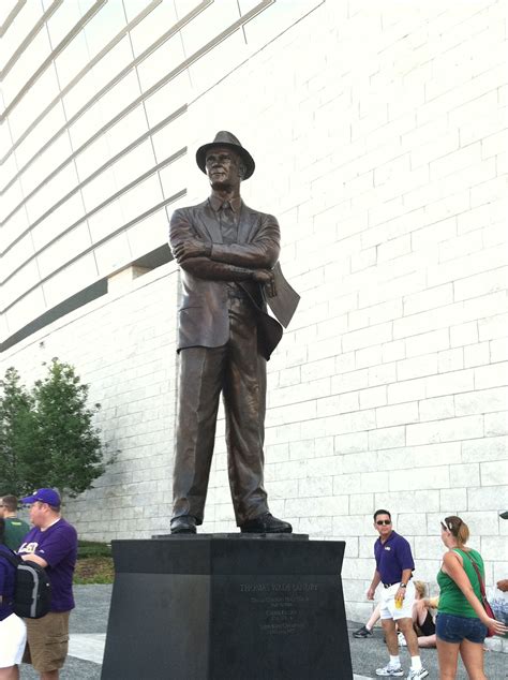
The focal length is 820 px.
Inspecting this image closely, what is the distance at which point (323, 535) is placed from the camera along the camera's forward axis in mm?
14031

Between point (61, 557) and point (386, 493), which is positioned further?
point (386, 493)

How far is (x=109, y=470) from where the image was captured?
2339 centimetres

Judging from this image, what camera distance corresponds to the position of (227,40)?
21281 mm

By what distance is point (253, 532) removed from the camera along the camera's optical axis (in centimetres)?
530

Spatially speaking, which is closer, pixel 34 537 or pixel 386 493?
pixel 34 537

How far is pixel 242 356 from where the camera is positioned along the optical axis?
18.4 feet

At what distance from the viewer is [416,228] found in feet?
43.3

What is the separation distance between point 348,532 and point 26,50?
2780 cm

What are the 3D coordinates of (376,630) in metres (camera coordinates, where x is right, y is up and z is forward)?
(1.91, -4.51, 12.74)

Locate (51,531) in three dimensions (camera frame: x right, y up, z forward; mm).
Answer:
(-1576, -1492, 6391)

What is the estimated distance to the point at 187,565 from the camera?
4.75 m

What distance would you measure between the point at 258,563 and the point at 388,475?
8.58 metres

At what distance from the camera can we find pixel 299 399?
1502 centimetres

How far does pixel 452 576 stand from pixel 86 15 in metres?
27.3

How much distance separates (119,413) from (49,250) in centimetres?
1140

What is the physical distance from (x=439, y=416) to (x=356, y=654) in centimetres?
381

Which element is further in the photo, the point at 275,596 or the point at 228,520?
the point at 228,520

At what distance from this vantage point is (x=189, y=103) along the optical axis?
20359 millimetres

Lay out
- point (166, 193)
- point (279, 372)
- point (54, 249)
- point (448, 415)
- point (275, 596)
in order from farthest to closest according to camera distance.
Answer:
point (54, 249), point (166, 193), point (279, 372), point (448, 415), point (275, 596)

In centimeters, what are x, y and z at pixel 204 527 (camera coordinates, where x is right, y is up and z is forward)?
(-105, -393, 1722)

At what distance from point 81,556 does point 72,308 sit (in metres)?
12.9

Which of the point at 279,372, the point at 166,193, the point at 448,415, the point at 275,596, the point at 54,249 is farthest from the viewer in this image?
the point at 54,249
